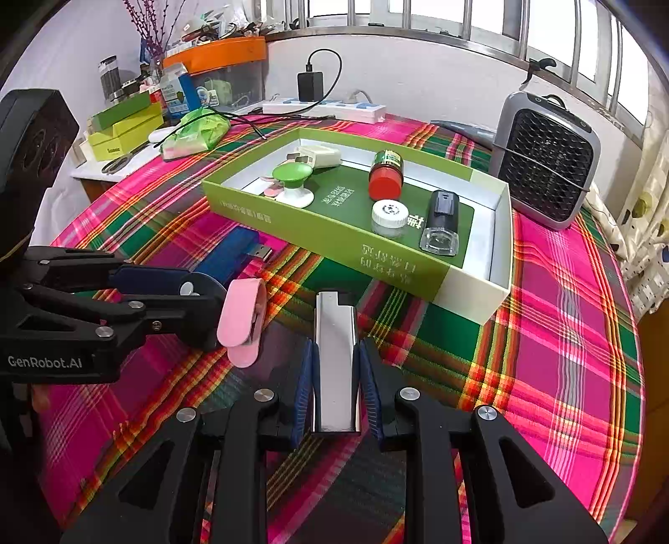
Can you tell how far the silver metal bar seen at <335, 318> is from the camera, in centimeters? approximately 12.8 centimeters
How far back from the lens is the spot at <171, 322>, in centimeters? approximately 9.6 centimeters
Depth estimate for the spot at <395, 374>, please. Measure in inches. approximately 3.5 inches
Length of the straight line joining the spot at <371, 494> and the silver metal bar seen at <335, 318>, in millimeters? approximately 89 millimeters
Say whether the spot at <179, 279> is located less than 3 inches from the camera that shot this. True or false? false
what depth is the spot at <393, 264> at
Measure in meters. approximately 0.143 meters
